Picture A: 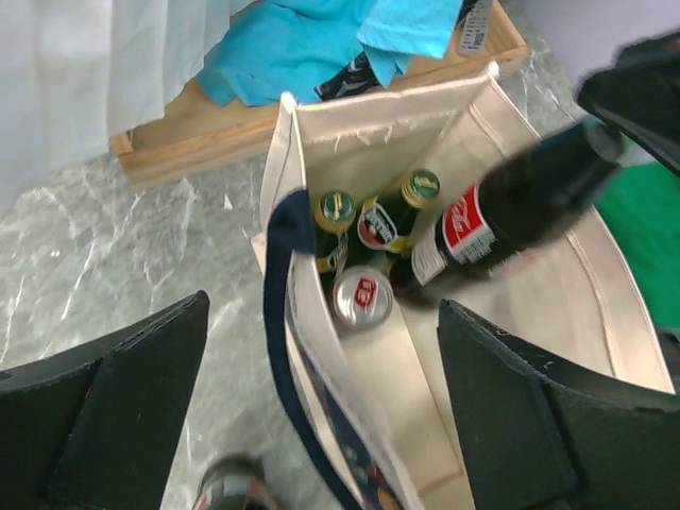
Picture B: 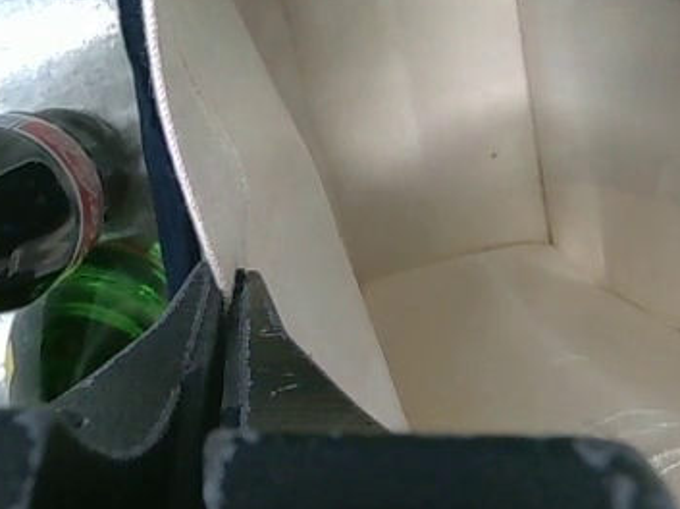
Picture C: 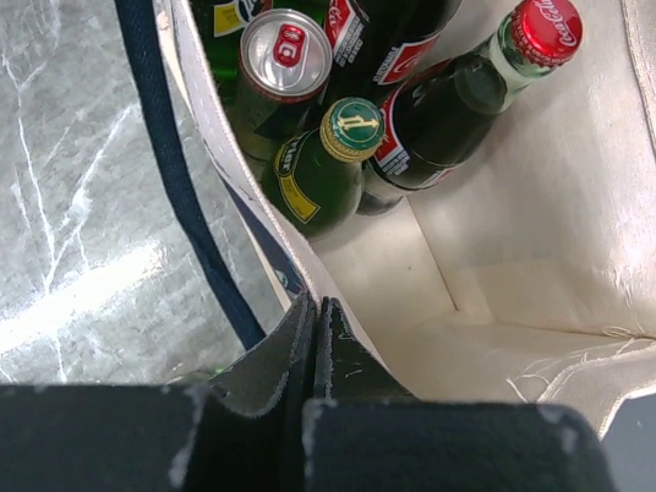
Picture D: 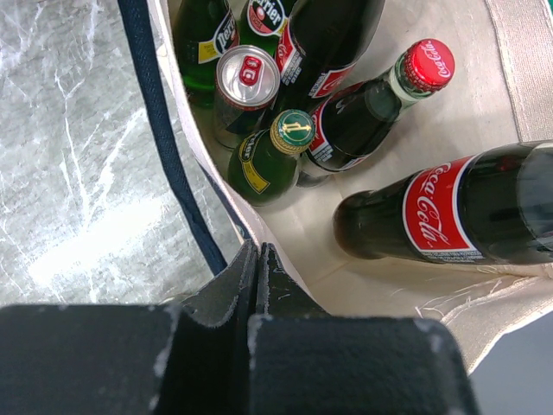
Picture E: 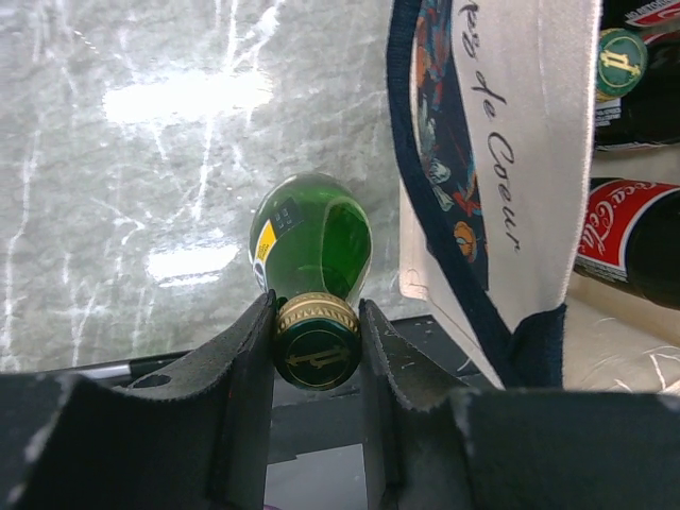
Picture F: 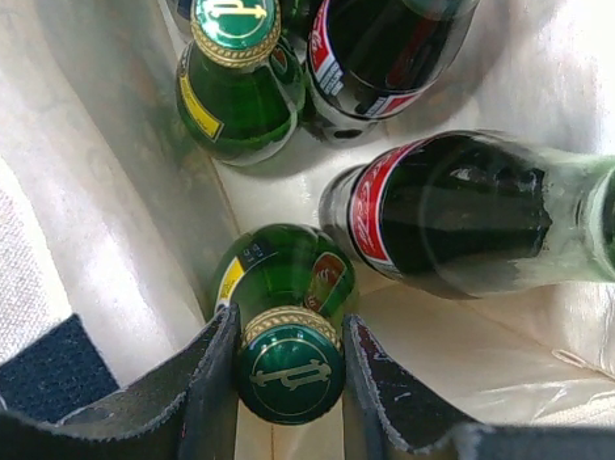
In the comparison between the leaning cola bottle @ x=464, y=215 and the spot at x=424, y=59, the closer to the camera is the leaning cola bottle @ x=464, y=215.
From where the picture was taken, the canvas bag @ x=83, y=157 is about 144mm away.
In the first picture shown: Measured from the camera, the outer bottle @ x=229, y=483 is 277mm away.
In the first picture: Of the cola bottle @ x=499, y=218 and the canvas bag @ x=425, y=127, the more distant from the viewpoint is the canvas bag.
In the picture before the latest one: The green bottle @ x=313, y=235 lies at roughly 189mm from the camera.
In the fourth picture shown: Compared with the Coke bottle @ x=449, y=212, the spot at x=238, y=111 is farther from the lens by 100mm.
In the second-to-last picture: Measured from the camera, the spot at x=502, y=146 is 156mm away.
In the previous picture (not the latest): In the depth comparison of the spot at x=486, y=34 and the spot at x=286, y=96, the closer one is the spot at x=486, y=34.
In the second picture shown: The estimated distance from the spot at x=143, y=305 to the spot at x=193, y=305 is 179mm.
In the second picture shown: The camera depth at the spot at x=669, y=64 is 285mm.
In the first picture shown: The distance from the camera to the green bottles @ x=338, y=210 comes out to 292mm.
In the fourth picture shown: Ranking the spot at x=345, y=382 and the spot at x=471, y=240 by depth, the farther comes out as the spot at x=471, y=240.
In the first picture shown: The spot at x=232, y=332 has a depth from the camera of 431mm.
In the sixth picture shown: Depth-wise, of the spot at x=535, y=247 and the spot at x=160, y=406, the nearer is the spot at x=160, y=406.
